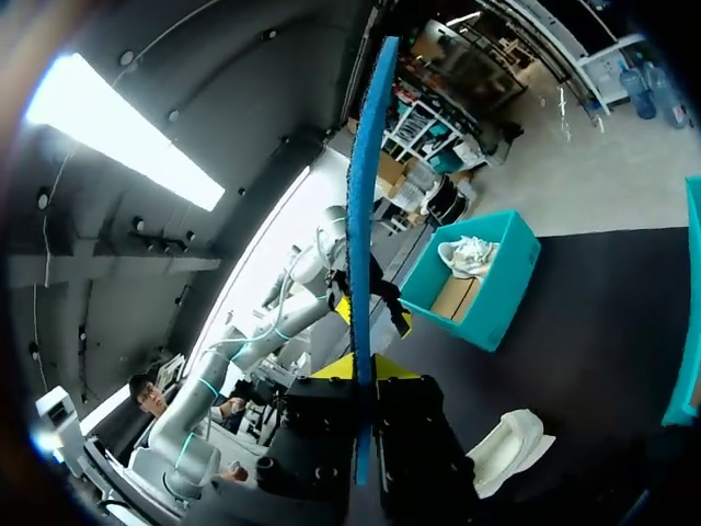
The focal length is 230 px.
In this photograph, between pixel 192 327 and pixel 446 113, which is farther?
pixel 192 327

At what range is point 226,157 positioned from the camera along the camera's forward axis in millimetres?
2839

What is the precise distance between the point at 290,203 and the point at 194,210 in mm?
2109

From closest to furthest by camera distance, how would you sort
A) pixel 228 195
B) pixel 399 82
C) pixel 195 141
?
pixel 195 141 → pixel 399 82 → pixel 228 195

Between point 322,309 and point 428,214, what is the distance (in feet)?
4.053

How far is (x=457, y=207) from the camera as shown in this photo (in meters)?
1.541

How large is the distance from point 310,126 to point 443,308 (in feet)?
17.374

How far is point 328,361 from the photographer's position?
4.676 feet

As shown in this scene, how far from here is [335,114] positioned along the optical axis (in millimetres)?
3975

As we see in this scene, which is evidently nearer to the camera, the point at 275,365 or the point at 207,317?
the point at 275,365

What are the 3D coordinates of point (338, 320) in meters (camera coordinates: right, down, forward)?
(-0.214, 0.403, 1.799)

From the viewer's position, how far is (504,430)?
0.239 m

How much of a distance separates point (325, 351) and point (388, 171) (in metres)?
2.101

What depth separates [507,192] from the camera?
2080mm

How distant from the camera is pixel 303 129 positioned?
4.432m

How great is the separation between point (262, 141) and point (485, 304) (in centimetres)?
449.4

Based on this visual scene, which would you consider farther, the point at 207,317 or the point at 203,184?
the point at 207,317

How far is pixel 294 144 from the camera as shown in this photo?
4.408 metres

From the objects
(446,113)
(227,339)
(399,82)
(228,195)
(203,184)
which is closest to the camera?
(227,339)

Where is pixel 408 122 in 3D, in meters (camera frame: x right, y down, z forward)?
(0.644, -2.259, 2.960)

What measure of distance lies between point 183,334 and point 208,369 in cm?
529.8

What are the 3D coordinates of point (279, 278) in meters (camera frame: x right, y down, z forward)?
(-0.631, 0.065, 1.610)

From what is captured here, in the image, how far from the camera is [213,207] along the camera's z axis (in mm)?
2026
